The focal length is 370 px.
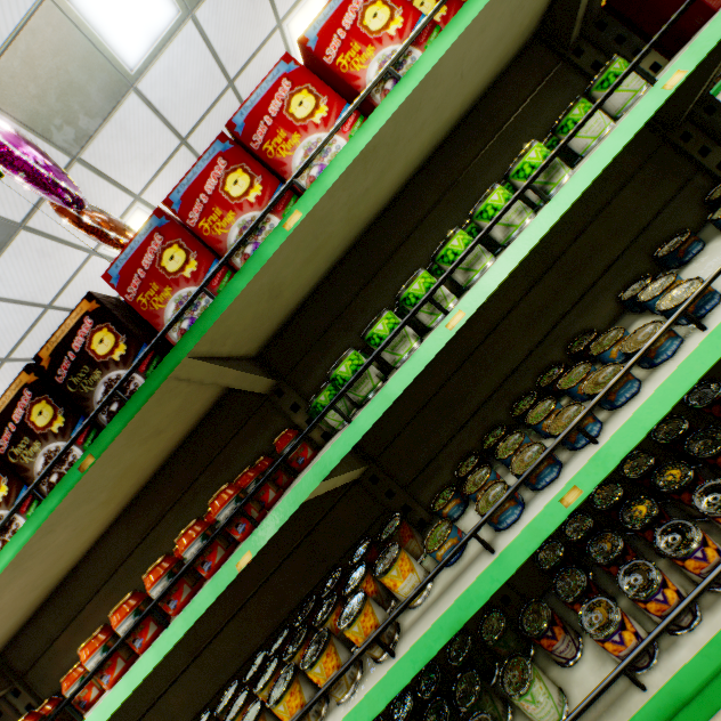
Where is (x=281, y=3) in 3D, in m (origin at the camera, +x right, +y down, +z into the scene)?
(-0.91, -4.07, 4.16)

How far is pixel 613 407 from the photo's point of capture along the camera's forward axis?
1169 millimetres

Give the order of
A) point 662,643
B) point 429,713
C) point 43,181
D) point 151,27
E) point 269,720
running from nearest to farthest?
1. point 662,643
2. point 269,720
3. point 429,713
4. point 43,181
5. point 151,27

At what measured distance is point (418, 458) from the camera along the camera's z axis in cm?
172

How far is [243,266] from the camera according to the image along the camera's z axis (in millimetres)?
1145

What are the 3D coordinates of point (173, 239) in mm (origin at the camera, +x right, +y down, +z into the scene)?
(-637, -415, 1244)

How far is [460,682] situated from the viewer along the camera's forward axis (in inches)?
57.8

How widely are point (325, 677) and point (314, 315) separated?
1.38 metres

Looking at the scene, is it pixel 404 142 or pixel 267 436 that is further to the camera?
pixel 267 436

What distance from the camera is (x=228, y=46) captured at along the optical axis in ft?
13.2

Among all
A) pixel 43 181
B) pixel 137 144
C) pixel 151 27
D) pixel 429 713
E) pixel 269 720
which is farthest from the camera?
pixel 137 144

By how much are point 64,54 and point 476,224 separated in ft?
12.6

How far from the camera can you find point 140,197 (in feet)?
14.8

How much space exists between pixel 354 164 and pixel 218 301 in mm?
607

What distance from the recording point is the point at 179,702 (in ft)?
5.94

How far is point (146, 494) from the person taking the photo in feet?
5.98

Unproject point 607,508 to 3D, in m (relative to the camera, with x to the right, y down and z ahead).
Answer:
(1.02, 0.61, 1.52)

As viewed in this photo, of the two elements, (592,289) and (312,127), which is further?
(592,289)

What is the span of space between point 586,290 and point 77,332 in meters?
2.07

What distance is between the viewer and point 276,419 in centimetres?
177

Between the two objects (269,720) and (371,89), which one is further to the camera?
(269,720)

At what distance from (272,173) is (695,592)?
6.26 ft

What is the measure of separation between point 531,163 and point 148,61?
13.5 feet
